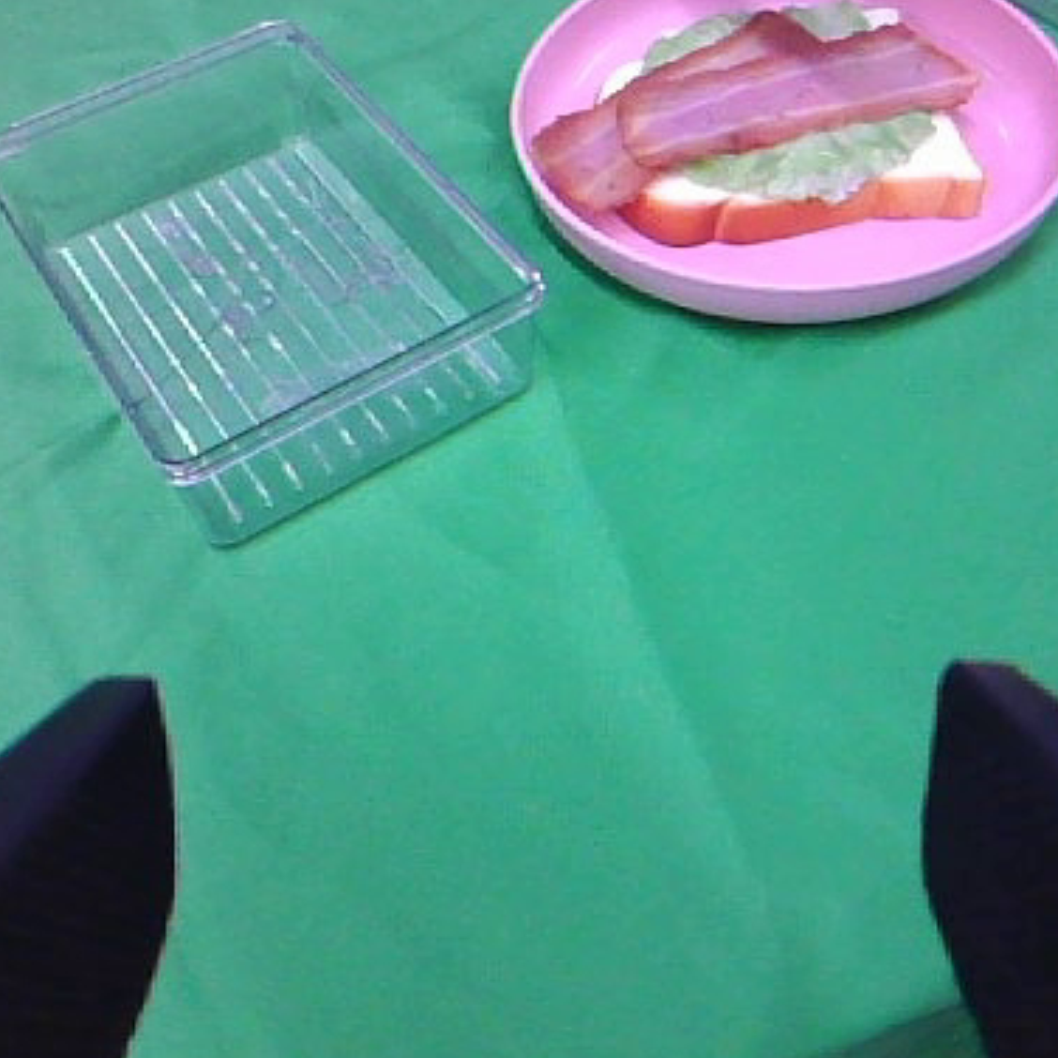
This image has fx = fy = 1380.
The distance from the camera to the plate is 50.0 centimeters.
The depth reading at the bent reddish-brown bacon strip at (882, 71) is 52.7 centimeters.
